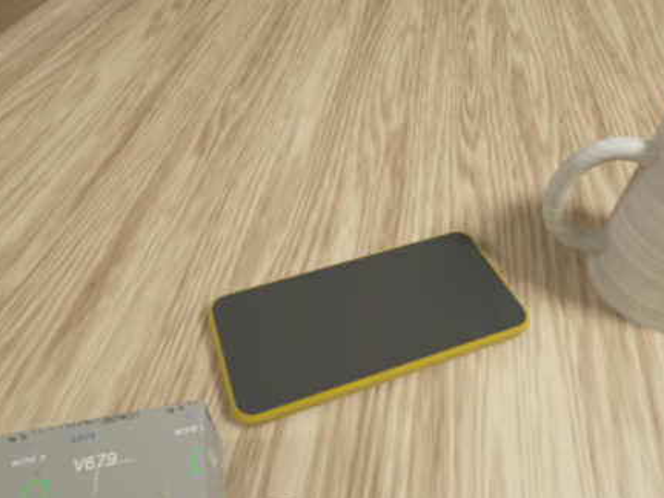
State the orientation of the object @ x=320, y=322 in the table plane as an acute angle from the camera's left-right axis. 20 deg
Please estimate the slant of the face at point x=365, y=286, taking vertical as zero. 90 deg
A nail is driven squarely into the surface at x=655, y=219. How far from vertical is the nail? 90 deg
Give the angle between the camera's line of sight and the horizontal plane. 47 deg
